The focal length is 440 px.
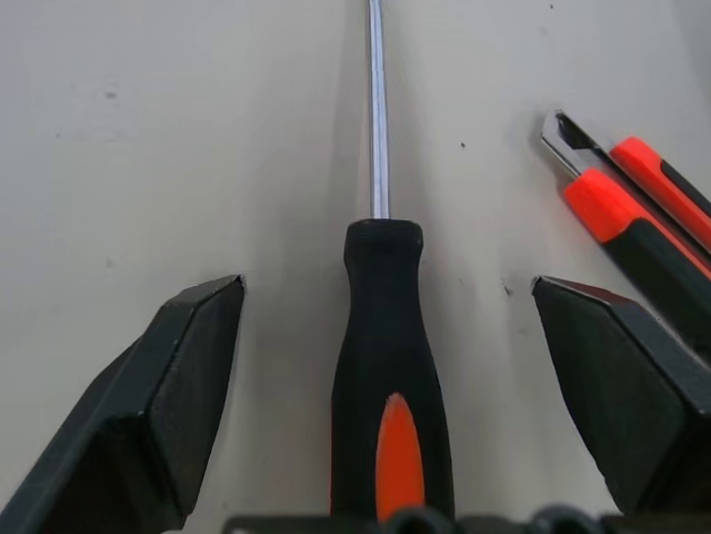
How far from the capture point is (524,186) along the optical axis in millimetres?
125

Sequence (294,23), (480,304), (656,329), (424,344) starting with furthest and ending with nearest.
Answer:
(294,23) > (480,304) > (424,344) > (656,329)

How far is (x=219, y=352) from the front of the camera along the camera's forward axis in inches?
3.35

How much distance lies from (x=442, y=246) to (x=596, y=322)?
46mm

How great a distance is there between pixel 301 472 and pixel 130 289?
0.056 metres

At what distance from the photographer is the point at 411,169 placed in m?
0.122

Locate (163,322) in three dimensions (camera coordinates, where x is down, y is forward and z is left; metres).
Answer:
(0.009, 0.072, 0.031)

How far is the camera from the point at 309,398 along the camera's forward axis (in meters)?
0.097

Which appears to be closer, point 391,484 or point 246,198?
point 391,484

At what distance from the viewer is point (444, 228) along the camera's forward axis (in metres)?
0.117

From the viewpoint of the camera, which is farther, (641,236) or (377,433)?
(641,236)

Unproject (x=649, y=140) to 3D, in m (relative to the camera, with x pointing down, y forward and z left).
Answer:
(-0.041, 0.138, -0.095)

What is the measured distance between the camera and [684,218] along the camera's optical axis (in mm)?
120

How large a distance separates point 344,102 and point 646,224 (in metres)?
0.089

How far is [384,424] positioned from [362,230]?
0.043 m

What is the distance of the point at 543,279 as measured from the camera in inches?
4.01

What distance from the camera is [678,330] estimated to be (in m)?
0.118
